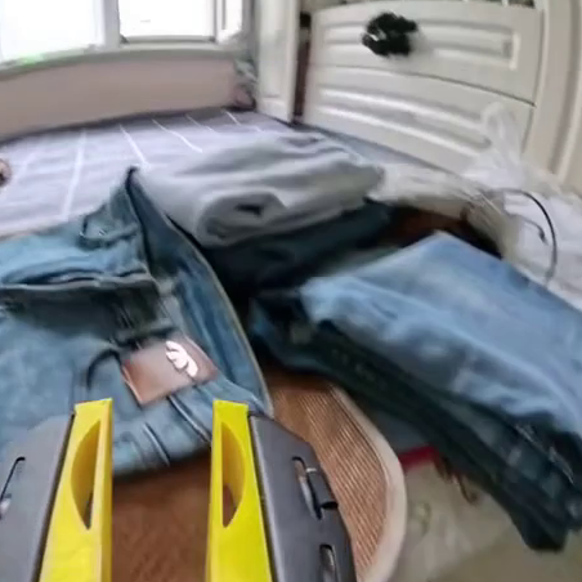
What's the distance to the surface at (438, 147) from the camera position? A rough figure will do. Roughly 149 centimeters
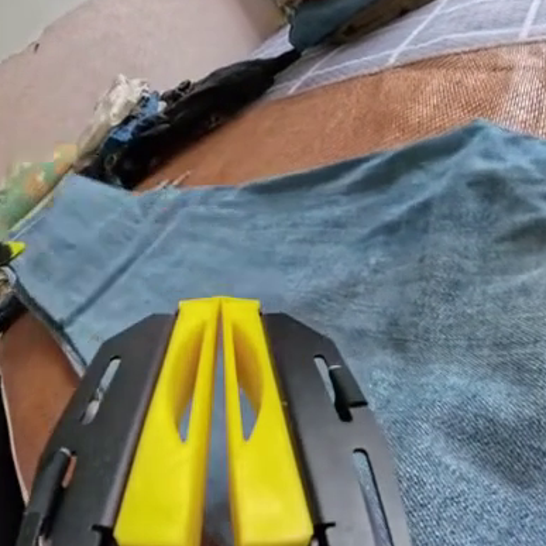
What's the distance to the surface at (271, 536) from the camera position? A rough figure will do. Roughly 6 centimeters
